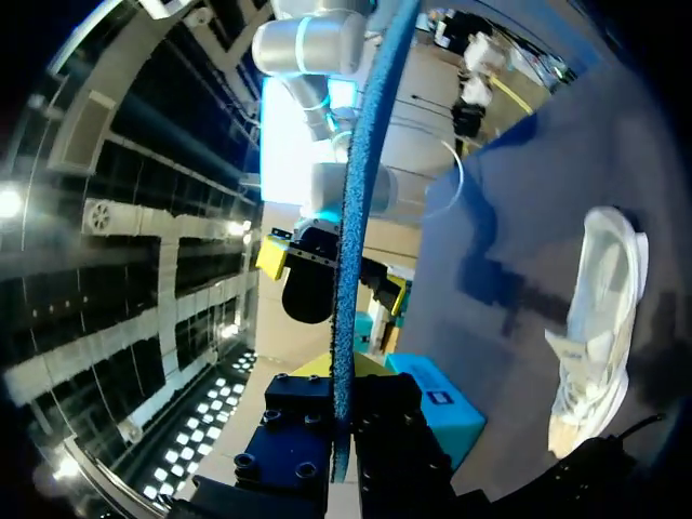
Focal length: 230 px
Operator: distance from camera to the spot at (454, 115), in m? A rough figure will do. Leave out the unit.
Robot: 1.78
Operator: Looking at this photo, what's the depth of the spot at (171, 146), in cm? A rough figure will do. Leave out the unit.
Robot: 314
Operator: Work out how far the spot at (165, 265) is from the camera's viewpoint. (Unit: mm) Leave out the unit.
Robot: 3797
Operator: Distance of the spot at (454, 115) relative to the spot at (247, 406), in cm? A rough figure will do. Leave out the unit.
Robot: 379
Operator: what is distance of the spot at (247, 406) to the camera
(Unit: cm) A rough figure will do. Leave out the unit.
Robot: 199
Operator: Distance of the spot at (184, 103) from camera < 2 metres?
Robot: no
